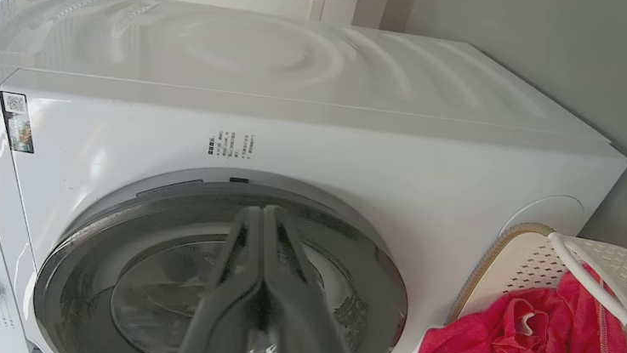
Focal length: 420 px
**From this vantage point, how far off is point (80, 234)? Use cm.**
41 cm

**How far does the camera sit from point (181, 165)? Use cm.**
42 cm

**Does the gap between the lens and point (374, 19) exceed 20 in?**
yes

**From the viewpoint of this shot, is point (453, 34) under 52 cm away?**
no

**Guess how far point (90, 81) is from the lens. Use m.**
0.39 m

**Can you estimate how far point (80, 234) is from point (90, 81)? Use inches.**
6 in

